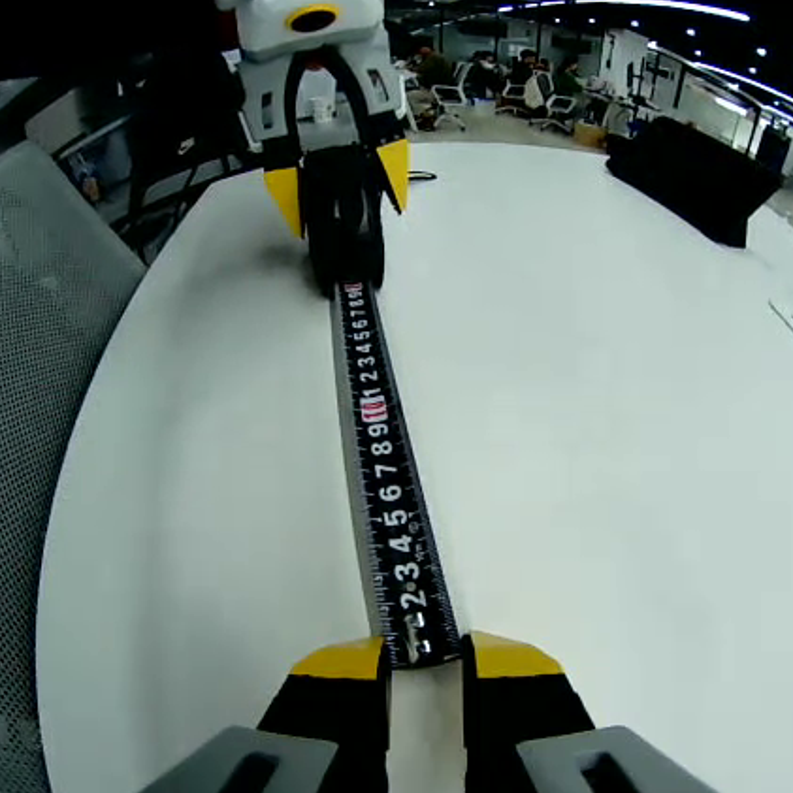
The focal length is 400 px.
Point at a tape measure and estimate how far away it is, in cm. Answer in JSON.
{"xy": [396, 549], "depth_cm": 13.4}
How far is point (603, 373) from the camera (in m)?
0.19
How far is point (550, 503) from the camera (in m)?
0.15
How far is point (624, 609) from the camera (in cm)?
12.8
